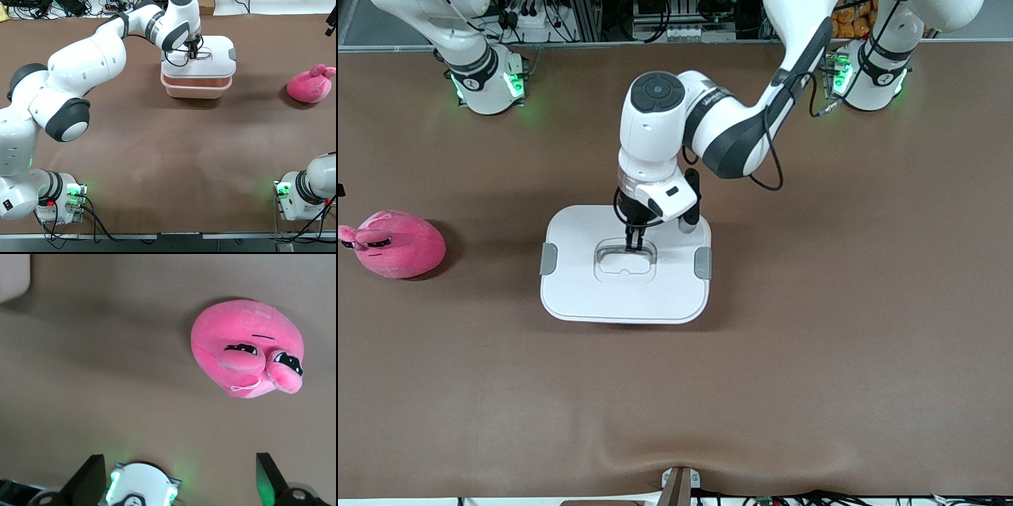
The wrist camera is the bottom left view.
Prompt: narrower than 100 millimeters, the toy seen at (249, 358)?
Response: no

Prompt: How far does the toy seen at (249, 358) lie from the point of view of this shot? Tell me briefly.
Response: From the viewpoint of this photo, the toy seen at (249, 358) is 311 millimeters away.

